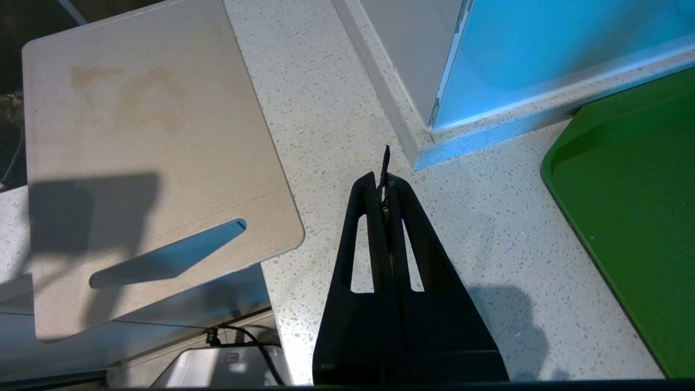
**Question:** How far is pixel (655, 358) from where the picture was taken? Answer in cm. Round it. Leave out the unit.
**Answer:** 28

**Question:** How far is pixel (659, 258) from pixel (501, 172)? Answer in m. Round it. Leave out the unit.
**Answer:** 0.15

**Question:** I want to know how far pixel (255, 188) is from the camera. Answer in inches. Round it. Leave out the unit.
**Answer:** 14

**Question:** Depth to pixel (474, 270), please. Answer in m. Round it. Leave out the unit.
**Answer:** 0.32

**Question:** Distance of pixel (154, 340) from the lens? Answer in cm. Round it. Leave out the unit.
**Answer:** 91

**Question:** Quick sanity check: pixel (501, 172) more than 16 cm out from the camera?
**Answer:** Yes

